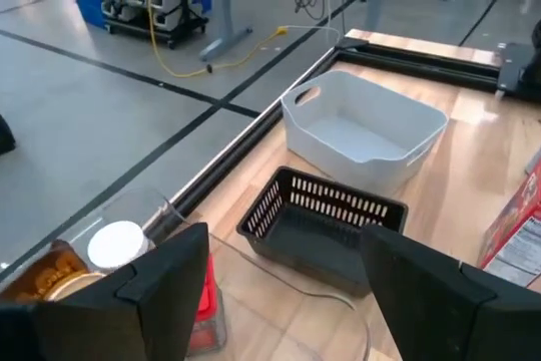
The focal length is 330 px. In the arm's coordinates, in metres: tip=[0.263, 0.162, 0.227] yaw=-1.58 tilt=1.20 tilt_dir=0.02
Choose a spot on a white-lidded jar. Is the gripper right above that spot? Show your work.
White-lidded jar: at (118, 244)
Where the gripper would land: below the image
Offset right in the image ≈ -0.131 m
Offset up in the image ≈ 0.095 m
Image right, in the arm's axes = (cos(yaw), sin(yaw)) = (cos(-1.58), sin(-1.58)) = (-0.009, -1.000)
Image up, in the arm's axes = (-sin(yaw), cos(yaw)) = (1.000, -0.009)
Move = offset right × image right + offset up × image up = -0.131 × (-0.009, -1.000) + 0.095 × (1.000, -0.009) = (0.096, 0.130) m
New position = tip + move = (0.263, 0.162) + (0.096, 0.130) = (0.359, 0.292) m
Distance to move = √(0.096² + 0.130²) = 0.162 m
Lined up (within 0.02 m)? 0.162 ≥ 0.02, so no
